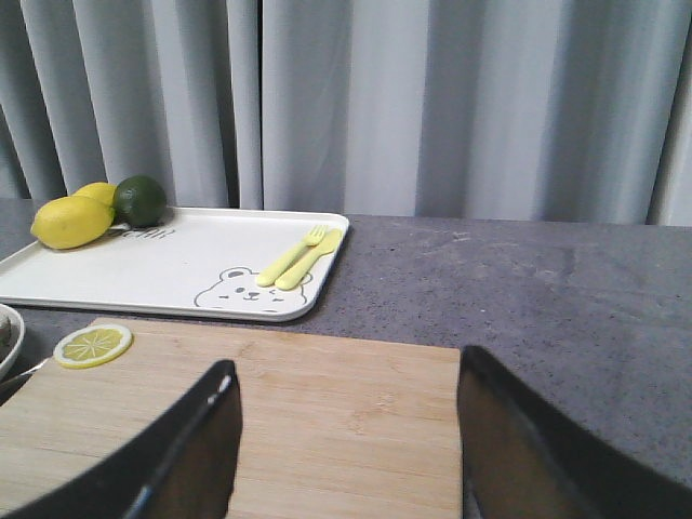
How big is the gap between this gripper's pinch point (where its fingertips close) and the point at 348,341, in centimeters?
32.8

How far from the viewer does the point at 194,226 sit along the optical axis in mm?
719

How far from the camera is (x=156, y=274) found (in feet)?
1.95

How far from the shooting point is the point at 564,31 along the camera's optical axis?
0.63 m

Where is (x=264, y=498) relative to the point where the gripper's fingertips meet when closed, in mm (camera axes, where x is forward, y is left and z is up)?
(186, 47, -110)

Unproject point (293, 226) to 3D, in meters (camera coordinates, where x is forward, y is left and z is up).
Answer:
(0.711, 0.066, 0.028)

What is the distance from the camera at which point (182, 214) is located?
0.76 metres

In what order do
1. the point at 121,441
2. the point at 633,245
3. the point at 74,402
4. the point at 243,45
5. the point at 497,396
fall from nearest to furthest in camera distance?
1. the point at 497,396
2. the point at 121,441
3. the point at 74,402
4. the point at 633,245
5. the point at 243,45

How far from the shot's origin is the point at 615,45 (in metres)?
0.64

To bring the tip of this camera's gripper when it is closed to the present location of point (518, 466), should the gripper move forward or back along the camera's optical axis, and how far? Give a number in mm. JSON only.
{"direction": "back", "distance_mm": 37}

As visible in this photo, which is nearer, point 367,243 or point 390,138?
point 367,243

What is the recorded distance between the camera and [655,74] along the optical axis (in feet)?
2.04

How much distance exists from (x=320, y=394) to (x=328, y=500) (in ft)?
0.30

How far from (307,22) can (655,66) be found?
42.2 centimetres

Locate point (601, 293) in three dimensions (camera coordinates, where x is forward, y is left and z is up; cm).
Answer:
(53.9, -26.0, -4.7)

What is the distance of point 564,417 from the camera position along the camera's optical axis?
84 millimetres

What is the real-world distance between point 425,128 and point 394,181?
3.46 inches

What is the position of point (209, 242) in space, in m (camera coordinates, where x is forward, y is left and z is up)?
(0.669, 0.168, 0.006)

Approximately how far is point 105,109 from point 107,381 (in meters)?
0.50

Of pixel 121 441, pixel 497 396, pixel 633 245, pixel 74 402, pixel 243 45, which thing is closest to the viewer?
pixel 497 396

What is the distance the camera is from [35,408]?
14.81 inches

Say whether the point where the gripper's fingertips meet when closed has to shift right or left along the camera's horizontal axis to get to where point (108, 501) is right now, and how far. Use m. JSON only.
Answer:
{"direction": "left", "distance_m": 0.032}

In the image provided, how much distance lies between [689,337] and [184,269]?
500 mm

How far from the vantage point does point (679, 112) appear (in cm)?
63.7

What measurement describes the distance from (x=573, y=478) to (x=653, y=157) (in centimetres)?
71.0

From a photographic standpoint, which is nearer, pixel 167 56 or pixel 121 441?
pixel 121 441

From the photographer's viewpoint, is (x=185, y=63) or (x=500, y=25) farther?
(x=185, y=63)
